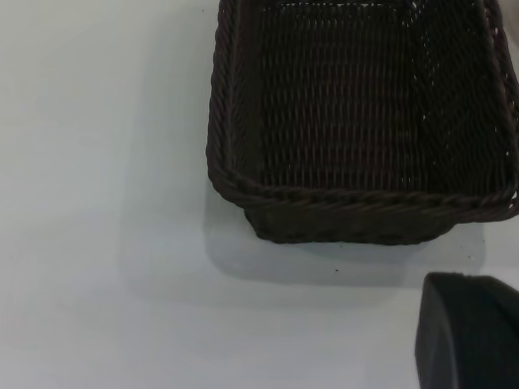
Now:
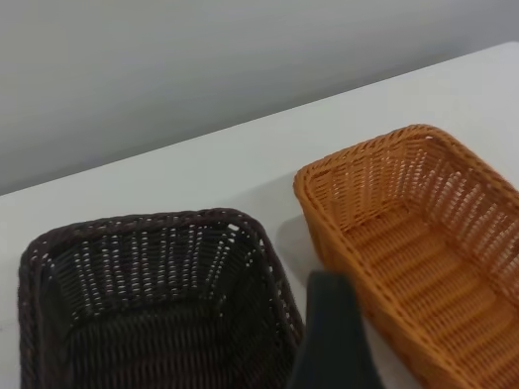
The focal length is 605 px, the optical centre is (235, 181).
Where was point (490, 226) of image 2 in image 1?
out of view
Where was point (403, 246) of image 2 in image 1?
out of view
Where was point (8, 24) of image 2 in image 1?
out of view
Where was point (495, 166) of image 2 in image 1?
out of view
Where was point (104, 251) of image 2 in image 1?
out of view
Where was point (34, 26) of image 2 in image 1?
out of view
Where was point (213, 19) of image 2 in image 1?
out of view
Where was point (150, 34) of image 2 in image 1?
out of view
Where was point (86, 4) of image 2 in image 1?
out of view
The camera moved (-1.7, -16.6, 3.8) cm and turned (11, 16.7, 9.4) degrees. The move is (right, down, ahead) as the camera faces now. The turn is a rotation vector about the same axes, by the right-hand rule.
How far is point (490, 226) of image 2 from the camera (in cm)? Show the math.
In image 1: out of view, so can't triangulate
Estimated depth ≈ 62.2 cm
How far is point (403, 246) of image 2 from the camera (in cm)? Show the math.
In image 1: out of view, so can't triangulate
Estimated depth ≈ 65.0 cm
